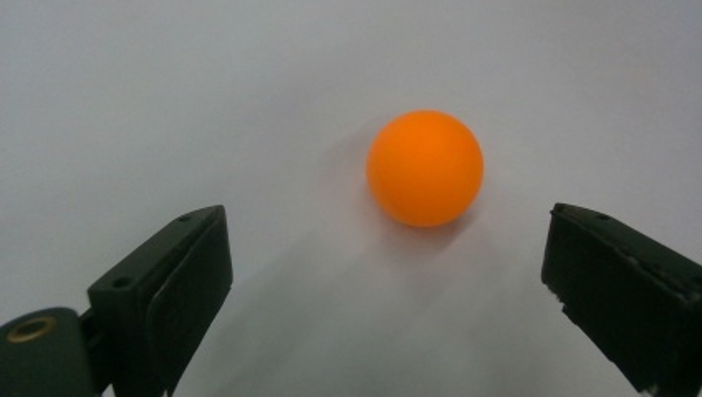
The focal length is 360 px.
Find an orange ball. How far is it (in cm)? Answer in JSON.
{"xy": [424, 154], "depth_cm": 11.0}
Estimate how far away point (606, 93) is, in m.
0.181
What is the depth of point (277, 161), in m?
0.145
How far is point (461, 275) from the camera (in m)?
0.130
